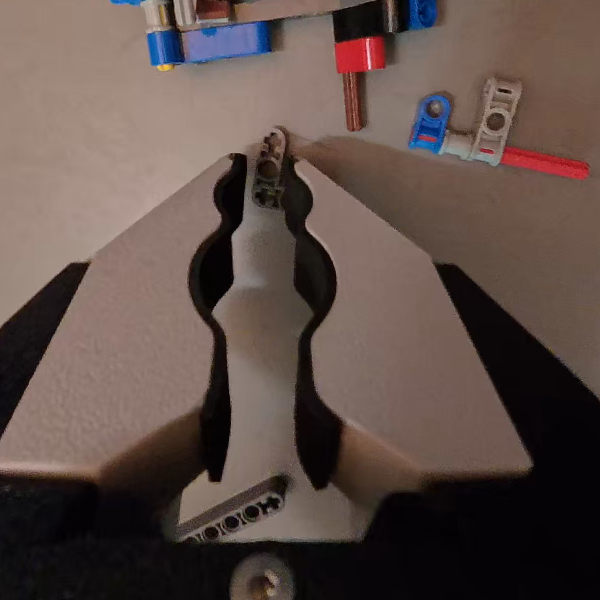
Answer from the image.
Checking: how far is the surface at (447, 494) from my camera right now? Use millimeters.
68mm

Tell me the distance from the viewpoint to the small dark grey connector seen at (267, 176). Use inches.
6.1in

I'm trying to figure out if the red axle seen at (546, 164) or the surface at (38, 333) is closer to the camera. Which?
the surface at (38, 333)

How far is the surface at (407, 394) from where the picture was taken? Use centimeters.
7.7cm

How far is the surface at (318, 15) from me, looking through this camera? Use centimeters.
13.0cm

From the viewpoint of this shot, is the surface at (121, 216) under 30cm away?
yes

